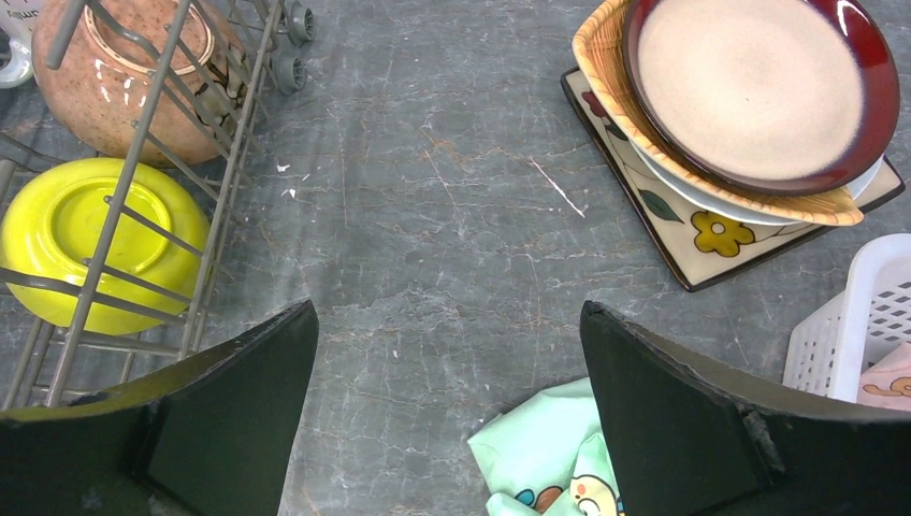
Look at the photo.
Q: With the camera turning leftward, would whatever is at the centre of the current view leave the shot earlier or later than the square flowered plate at (712, 246)?
A: later
Q: Suppose the left side of the image were blacked out. Would the part of the square flowered plate at (712, 246) be hidden?
A: no
